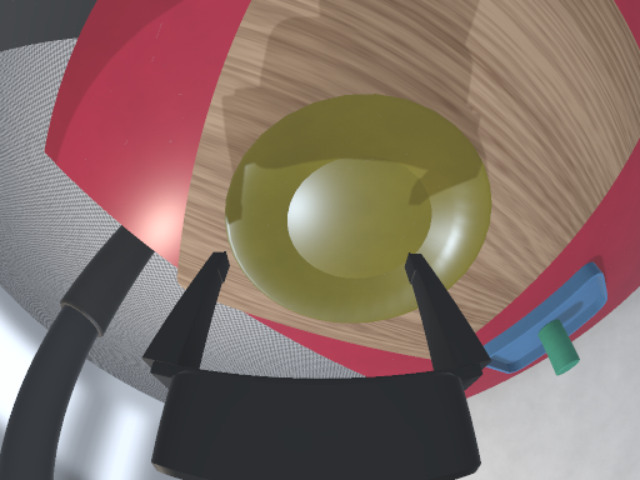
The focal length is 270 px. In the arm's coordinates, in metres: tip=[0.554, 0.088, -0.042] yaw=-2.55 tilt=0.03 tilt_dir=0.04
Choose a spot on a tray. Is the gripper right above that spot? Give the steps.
Tray: at (566, 315)
Spot straight below the gripper: (319, 222)
Error right in the picture ≈ 0.381 m
Error up in the picture ≈ -0.149 m
Picture right, in the arm's axes = (cos(yaw), sin(yaw)) = (cos(-2.55), sin(-2.55)) = (-0.830, -0.558)
Picture up, in the arm's axes = (-sin(yaw), cos(yaw)) = (0.558, -0.830)
Move = error right × picture right + error up × picture up = 0.381 × (-0.830, -0.558) + (-0.149) × (0.558, -0.830) = (-0.399, -0.089) m
Goal = tip + move = (0.554, 0.088) + (-0.399, -0.089) = (0.155, -0.001) m
Distance to move = √((-0.399)² + (-0.089)²) = 0.409 m
Lined up (within 0.02 m)? 0.409 ≥ 0.02, so no
